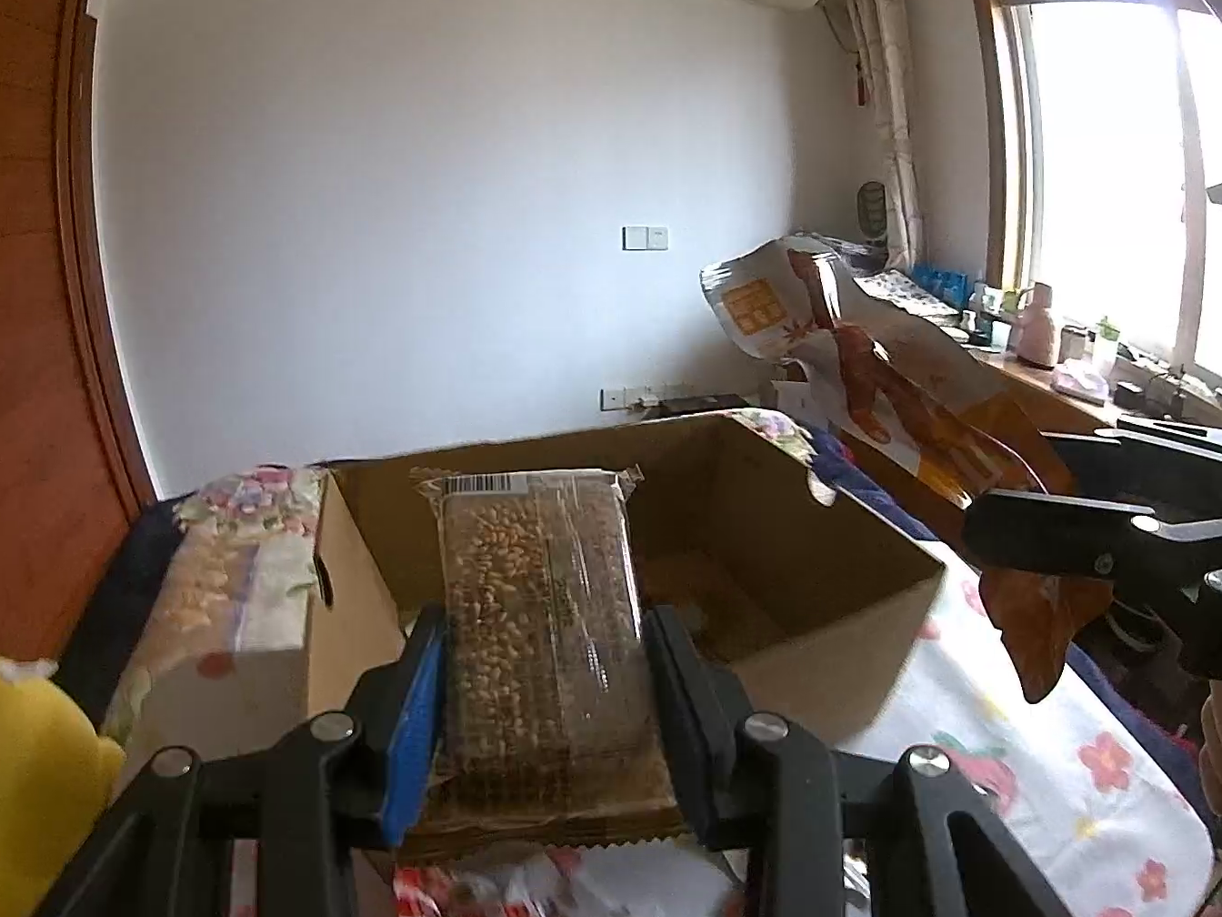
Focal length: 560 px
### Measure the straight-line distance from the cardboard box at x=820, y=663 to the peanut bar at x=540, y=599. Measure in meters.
0.172 meters.

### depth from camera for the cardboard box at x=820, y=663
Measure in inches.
8.6 inches.

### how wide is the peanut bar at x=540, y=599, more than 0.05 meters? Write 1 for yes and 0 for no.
0

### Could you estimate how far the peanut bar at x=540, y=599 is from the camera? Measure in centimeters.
10.9 centimeters.

